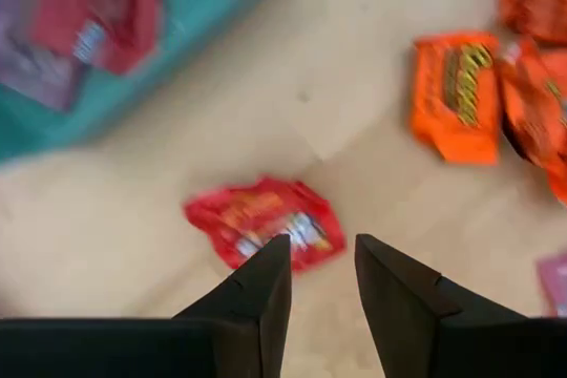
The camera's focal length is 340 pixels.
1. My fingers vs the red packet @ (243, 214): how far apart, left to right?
left by 3.6 centimetres
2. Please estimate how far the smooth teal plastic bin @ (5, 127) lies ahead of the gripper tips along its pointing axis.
7.6 centimetres
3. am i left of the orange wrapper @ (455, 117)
yes
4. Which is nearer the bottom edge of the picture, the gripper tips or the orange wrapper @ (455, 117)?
the gripper tips
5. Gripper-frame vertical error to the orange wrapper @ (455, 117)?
up by 3.1 centimetres
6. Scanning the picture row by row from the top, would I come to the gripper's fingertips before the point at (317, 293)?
yes
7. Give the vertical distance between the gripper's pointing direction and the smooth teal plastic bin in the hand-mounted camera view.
up by 2.8 centimetres
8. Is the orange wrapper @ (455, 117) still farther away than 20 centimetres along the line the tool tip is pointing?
no
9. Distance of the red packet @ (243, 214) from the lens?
18.4 centimetres
